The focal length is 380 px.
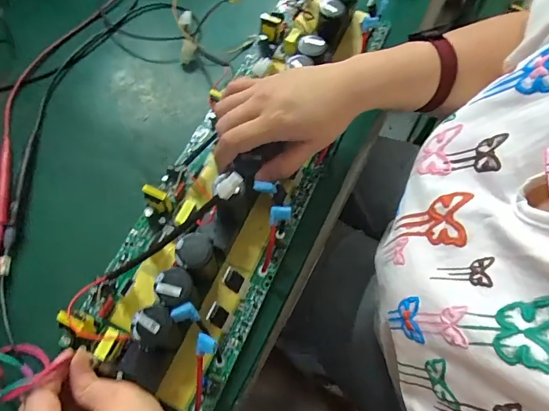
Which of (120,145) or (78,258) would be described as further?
(120,145)

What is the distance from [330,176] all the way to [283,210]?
4.09 inches

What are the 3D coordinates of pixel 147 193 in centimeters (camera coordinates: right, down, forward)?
(-11.4, -1.1, 33.3)

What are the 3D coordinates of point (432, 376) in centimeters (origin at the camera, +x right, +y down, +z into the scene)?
(10.1, 11.0, 24.7)

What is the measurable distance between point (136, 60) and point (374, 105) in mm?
277

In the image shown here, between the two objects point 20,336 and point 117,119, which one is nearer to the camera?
point 20,336

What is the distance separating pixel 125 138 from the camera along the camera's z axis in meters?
0.397

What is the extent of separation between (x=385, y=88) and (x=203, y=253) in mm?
211

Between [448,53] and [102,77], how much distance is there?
357 millimetres

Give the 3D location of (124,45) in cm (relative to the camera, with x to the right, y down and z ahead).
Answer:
(-17.4, -18.6, 43.0)

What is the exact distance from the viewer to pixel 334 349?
0.513 metres

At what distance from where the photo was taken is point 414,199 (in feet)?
0.987

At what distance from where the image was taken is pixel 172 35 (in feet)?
1.429

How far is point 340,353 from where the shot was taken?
51.1 centimetres

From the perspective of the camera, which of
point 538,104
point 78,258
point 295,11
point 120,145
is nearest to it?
point 538,104

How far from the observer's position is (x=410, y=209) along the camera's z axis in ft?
0.987

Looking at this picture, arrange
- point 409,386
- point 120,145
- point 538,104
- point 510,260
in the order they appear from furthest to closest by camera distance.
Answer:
point 120,145 → point 409,386 → point 538,104 → point 510,260

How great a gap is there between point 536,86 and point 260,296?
254mm

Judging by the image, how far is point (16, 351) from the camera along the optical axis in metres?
0.303

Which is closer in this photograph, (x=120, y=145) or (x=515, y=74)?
(x=515, y=74)

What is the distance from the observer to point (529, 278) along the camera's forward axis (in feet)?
0.681

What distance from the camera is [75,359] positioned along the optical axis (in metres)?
0.274

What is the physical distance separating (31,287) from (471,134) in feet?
1.286
